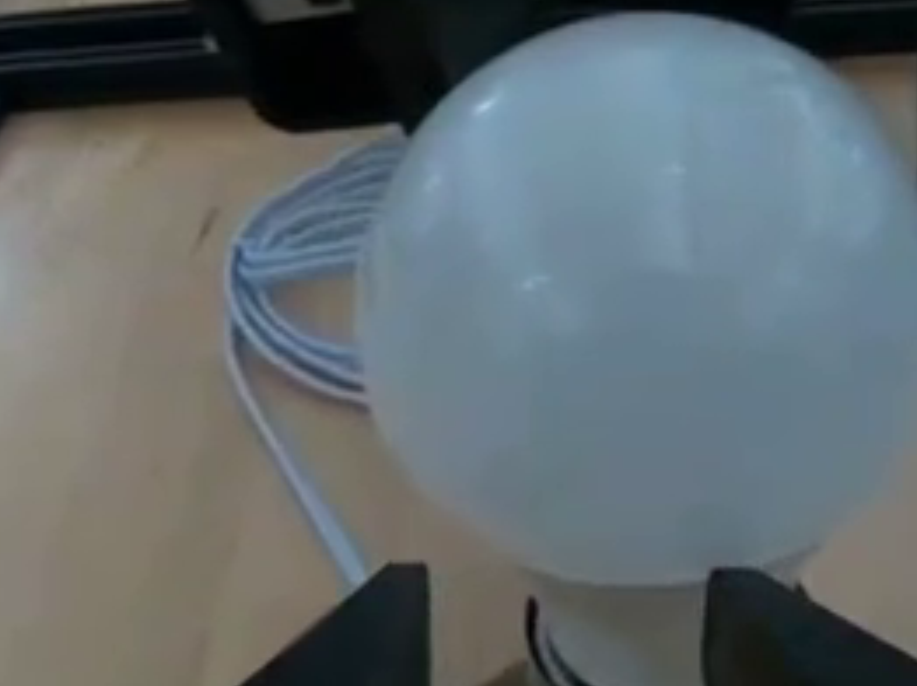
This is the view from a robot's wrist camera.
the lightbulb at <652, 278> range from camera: 3.8 inches
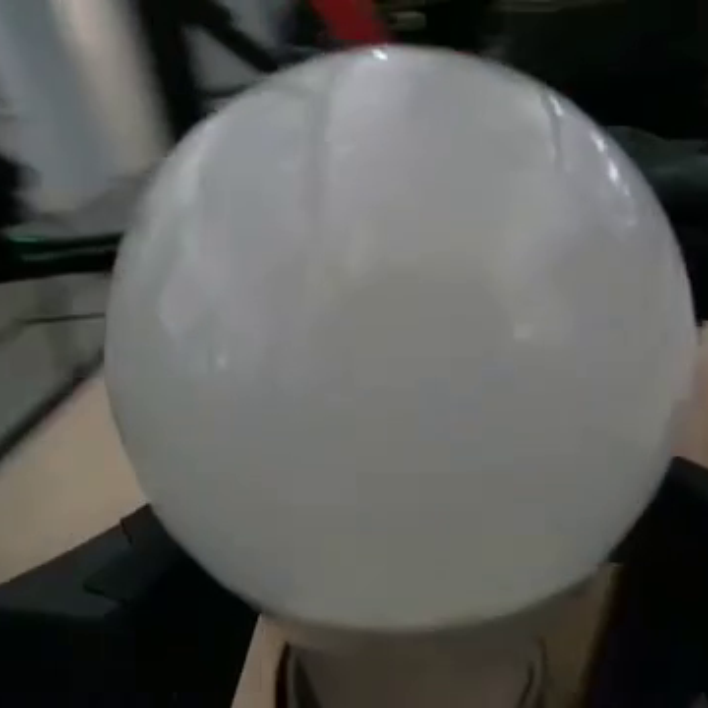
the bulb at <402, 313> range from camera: 2.3 inches
